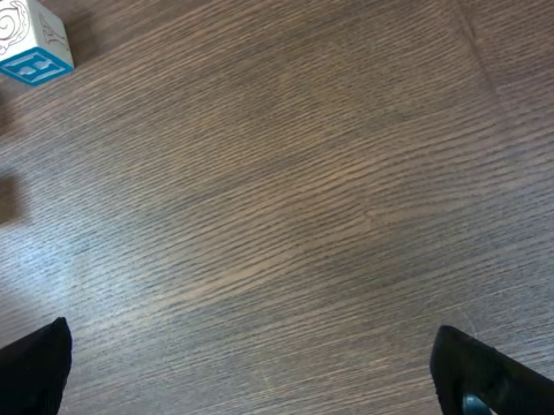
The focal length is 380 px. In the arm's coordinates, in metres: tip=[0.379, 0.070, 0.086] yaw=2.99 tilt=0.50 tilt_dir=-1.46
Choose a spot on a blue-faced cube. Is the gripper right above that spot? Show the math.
Blue-faced cube: pixel (25, 38)
Where the gripper would land: (279, 285)
Offset right in the picture ≈ -0.127 m
Offset up in the picture ≈ 0.123 m
Picture right, in the arm's axes = (cos(yaw), sin(yaw)) = (cos(2.99), sin(2.99)) = (-0.989, 0.151)
Picture up, in the arm's axes = (-sin(yaw), cos(yaw)) = (-0.151, -0.989)
Move = offset right × picture right + offset up × picture up = -0.127 × (-0.989, 0.151) + 0.123 × (-0.151, -0.989) = (0.107, -0.141) m
New position = tip + move = (0.379, 0.070) + (0.107, -0.141) = (0.486, -0.071) m
Length of the move = √(0.107² + (-0.141)²) = 0.177 m
Lined up (within 0.02 m)? 0.177 ≥ 0.02, so no
